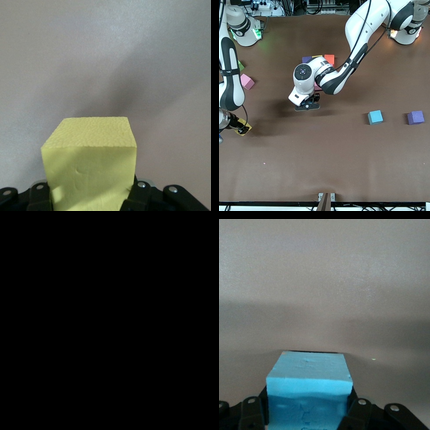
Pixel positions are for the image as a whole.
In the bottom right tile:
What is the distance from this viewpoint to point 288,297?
0.564ft

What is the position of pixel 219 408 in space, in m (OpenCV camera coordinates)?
(-0.064, 0.051, 0.101)

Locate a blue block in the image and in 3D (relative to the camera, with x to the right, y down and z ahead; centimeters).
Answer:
(307,388), at (-1.2, 4.5, 11.9)

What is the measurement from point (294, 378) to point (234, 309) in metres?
0.10

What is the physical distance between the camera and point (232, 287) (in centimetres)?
16.6

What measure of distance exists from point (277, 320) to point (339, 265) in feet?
0.27

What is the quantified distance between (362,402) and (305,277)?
122 mm

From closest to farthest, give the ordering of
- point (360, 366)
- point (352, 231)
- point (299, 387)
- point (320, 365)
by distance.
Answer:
point (299, 387) → point (320, 365) → point (352, 231) → point (360, 366)

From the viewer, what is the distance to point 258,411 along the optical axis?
0.318 feet

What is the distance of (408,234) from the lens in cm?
17.2

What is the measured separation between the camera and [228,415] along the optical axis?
0.10m

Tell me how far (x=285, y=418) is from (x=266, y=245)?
0.15m

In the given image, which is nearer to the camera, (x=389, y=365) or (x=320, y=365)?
(x=320, y=365)

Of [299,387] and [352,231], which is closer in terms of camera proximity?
[299,387]

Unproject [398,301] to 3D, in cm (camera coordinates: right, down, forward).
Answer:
(7.8, -2.4, 18.1)

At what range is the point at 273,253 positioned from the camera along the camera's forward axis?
0.540ft

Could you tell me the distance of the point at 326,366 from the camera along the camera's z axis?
0.14 metres

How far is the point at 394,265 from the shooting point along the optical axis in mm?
175
